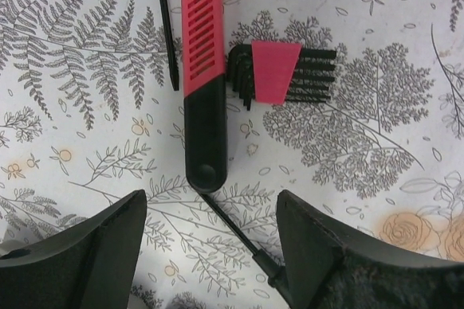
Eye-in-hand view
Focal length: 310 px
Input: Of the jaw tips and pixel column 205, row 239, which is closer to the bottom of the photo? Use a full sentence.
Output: Pixel column 205, row 239 is closer to the bottom edge than the jaw tips.
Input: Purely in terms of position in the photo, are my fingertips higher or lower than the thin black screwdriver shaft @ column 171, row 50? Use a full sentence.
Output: The fingertips are lower in the photo.
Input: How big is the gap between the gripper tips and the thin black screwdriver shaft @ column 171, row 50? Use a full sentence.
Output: The gap from the gripper tips to the thin black screwdriver shaft @ column 171, row 50 is around 3.7 inches.
